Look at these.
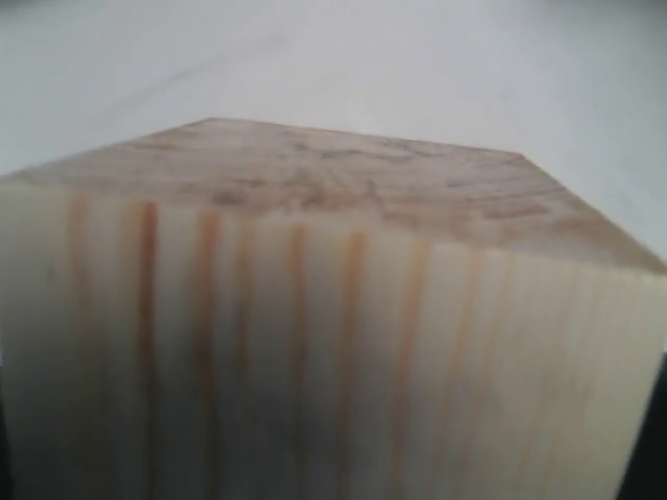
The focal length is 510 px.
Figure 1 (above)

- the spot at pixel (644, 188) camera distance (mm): 122
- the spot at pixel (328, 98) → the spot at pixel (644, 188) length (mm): 78
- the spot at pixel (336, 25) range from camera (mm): 122
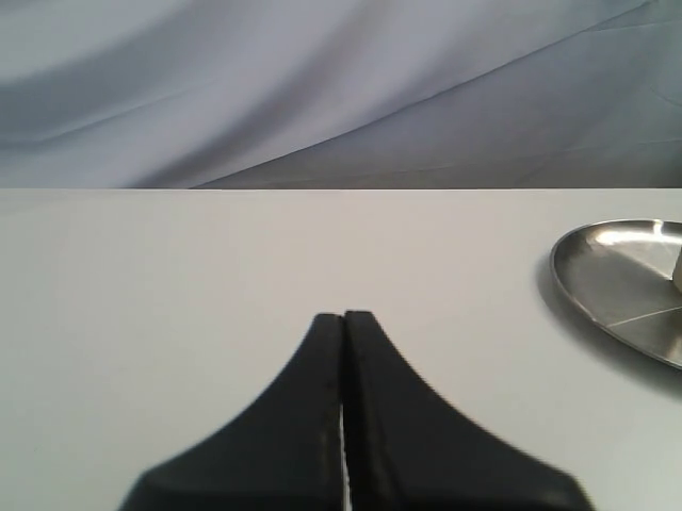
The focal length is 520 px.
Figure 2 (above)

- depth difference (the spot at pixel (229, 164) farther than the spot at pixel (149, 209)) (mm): 429
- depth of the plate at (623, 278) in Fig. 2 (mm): 491
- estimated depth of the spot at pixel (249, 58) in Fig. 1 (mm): 127
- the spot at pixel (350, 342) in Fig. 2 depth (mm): 98
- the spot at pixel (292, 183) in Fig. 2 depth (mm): 1101
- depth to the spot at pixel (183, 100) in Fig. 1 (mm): 132
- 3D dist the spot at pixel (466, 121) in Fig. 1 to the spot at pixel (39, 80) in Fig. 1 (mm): 111
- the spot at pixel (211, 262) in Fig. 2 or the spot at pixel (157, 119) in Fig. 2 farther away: spot at pixel (157, 119) in Fig. 2
